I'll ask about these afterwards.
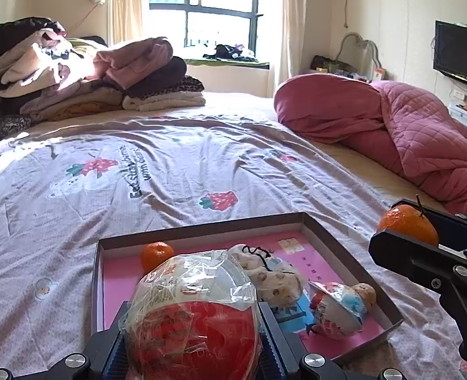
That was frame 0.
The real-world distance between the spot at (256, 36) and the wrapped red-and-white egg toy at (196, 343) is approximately 390.6 centimetres.
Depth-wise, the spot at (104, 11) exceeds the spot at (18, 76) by 113.2 centimetres.
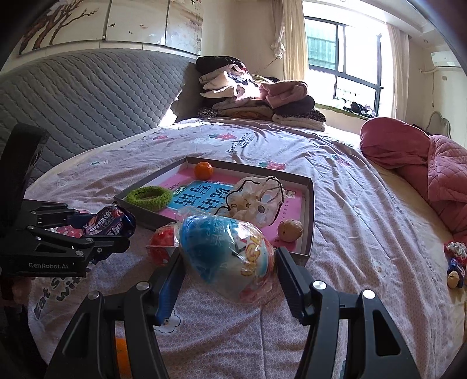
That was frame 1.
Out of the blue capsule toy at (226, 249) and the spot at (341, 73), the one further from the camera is the spot at (341, 73).
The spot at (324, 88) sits 245.9 centimetres from the camera.
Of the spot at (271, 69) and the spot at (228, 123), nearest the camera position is the spot at (228, 123).
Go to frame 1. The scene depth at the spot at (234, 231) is 10.1 centimetres.
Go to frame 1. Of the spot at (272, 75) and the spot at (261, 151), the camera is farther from the spot at (272, 75).
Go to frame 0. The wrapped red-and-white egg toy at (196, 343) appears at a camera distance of 6.8 centimetres.
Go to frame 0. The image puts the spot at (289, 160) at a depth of 66.5 centimetres.
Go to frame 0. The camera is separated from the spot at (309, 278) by 31.7 centimetres.
